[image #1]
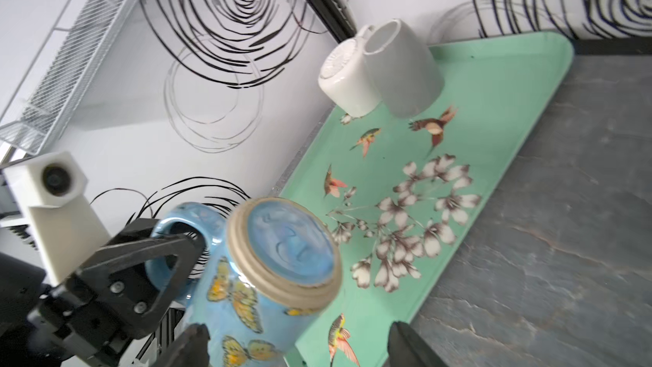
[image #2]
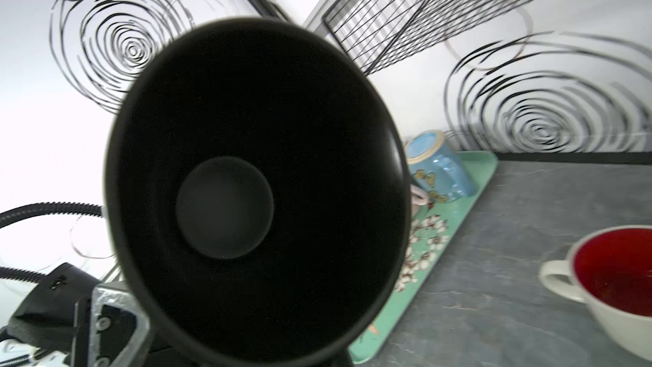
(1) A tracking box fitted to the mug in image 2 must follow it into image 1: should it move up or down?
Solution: up
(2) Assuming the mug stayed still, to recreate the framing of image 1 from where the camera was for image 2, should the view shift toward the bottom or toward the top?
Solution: toward the bottom
